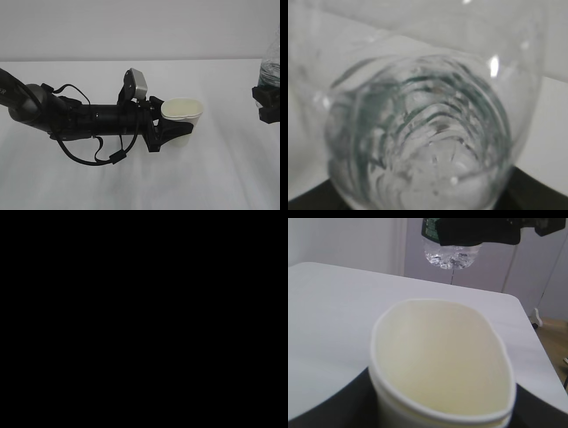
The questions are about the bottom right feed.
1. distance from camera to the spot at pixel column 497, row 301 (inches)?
19.6 in, roughly.
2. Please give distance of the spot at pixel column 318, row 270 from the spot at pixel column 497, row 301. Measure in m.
Approximately 0.436 m.
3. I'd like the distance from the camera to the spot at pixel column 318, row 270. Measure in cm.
I'd say 53.3 cm.
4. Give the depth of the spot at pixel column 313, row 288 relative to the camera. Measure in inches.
Estimated at 17.5 in.
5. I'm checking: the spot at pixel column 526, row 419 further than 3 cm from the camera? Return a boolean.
True
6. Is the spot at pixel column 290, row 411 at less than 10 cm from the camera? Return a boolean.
False
